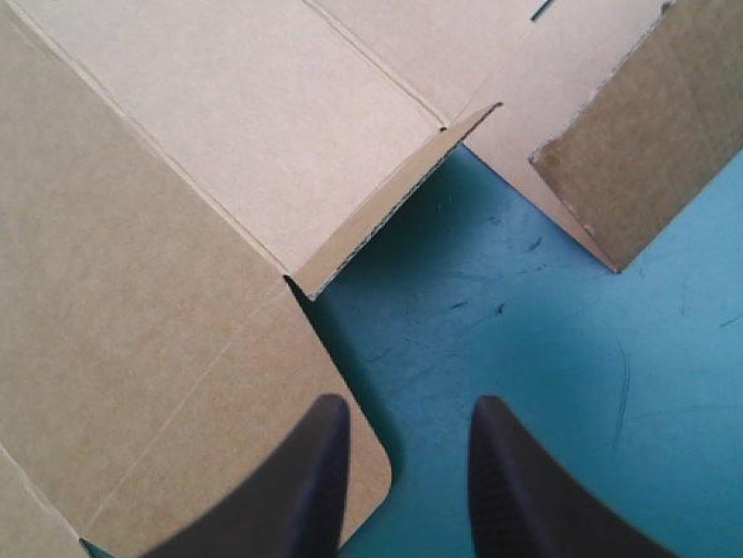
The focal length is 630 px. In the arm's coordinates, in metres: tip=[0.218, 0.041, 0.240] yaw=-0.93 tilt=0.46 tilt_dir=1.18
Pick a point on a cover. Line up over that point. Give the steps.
Cover: at (657, 146)
Spot straight below the gripper: (493, 360)
Gap right in the picture ≈ 0.061 m
Gap up in the picture ≈ 0.083 m
Picture right, in the arm's axes = (cos(yaw), sin(yaw)) = (cos(-0.93), sin(-0.93)) = (0.598, -0.802)
Picture up, in the arm's axes = (-sin(yaw), cos(yaw)) = (0.802, 0.598)
Move = gap right * picture right + gap up * picture up = 0.061 * (0.598, -0.802) + 0.083 * (0.802, 0.598) = (0.103, 0.001) m
Target = tip + move = (0.218, 0.041) + (0.103, 0.001) = (0.321, 0.042) m
Distance to move = sqrt(0.103^2 + 0.001^2) = 0.103 m
Lined up before moving (within 0.02 m)? 0.103 >= 0.02, so no
